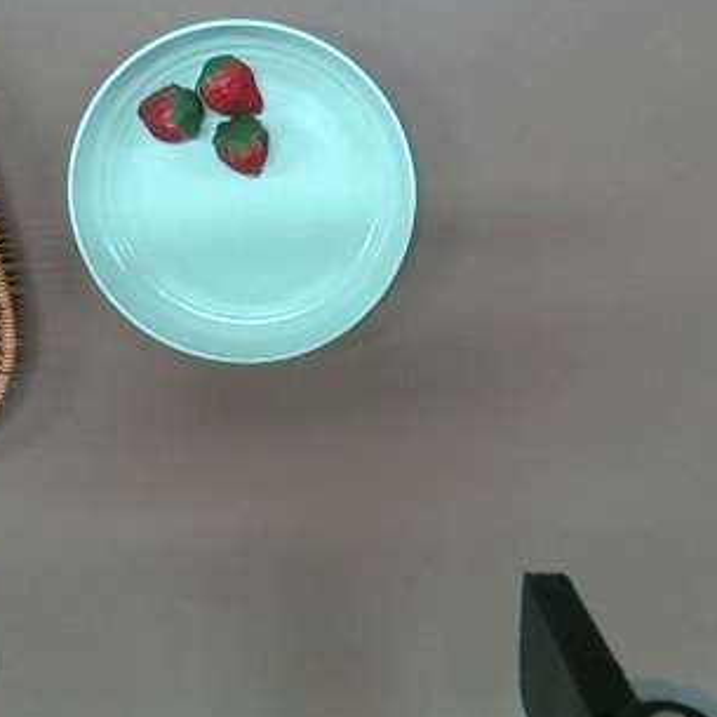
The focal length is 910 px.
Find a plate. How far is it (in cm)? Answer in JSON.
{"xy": [262, 262], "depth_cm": 54.6}
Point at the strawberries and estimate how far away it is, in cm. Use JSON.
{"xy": [231, 85], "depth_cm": 49.8}
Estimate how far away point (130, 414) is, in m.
0.577
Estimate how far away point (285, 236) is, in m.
0.541
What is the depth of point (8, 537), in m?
0.602
